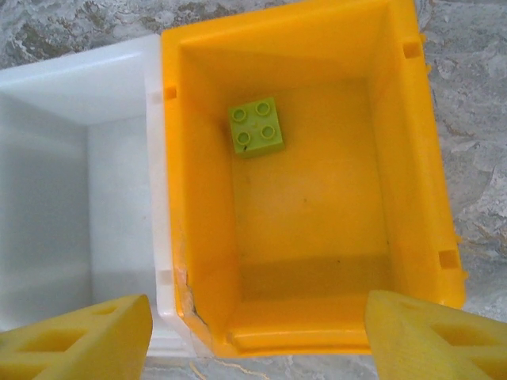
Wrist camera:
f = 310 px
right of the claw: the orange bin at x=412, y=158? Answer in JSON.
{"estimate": true}

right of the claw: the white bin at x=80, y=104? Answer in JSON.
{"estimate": false}

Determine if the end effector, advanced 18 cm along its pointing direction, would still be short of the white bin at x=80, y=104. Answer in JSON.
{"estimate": false}

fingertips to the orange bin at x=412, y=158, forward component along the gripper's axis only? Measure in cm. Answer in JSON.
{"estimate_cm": 6.0}

